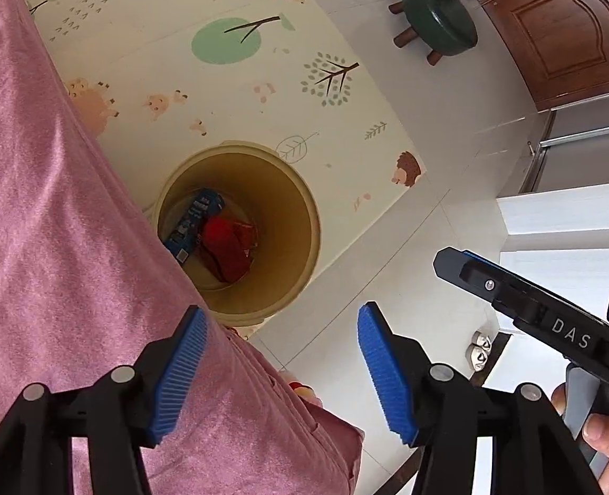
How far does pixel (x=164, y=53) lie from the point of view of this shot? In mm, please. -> ~668 mm.
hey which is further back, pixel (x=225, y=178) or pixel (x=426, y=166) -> Pixel (x=426, y=166).
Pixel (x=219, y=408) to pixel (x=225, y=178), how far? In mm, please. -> ~512 mm.
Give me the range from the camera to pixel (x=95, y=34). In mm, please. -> ~572 mm.
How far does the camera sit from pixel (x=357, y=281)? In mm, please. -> ~951 mm.
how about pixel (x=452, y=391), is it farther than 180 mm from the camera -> No.
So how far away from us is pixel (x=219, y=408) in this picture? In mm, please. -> ~228 mm.
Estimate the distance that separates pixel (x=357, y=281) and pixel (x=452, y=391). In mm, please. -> ~886 mm.
